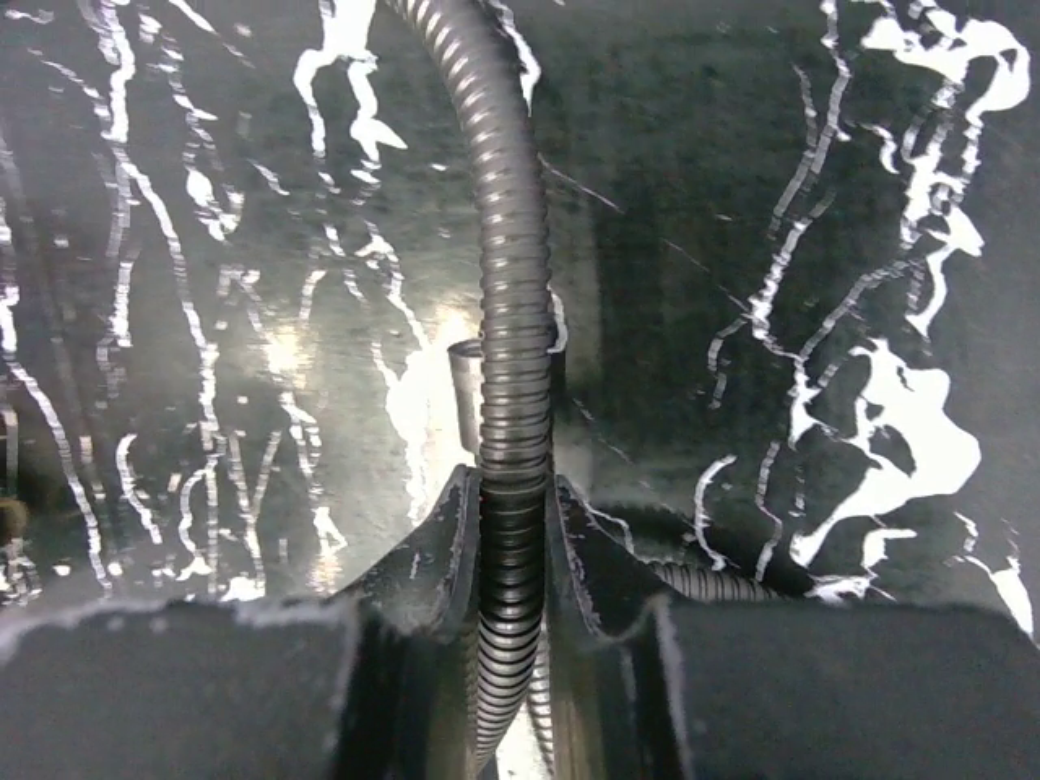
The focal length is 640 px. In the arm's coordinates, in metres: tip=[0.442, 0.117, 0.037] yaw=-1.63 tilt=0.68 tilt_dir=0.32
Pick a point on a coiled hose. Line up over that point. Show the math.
Coiled hose: at (457, 31)
Where the gripper would land: (518, 479)
Gap right in the image ≈ -0.007 m
Gap up in the image ≈ 0.093 m
Image right, in the arm's axes = (cos(yaw), sin(yaw)) = (cos(-1.63), sin(-1.63)) = (-0.059, -0.998)
Image up, in the arm's axes = (-sin(yaw), cos(yaw)) = (0.998, -0.059)
Move = gap right × image right + gap up × image up = -0.007 × (-0.059, -0.998) + 0.093 × (0.998, -0.059) = (0.093, 0.001) m
New position = tip + move = (0.442, 0.117) + (0.093, 0.001) = (0.535, 0.118) m
Distance to move = √(0.093² + 0.001²) = 0.093 m
Lined up already (within 0.02 m)? 0.093 ≥ 0.02, so no
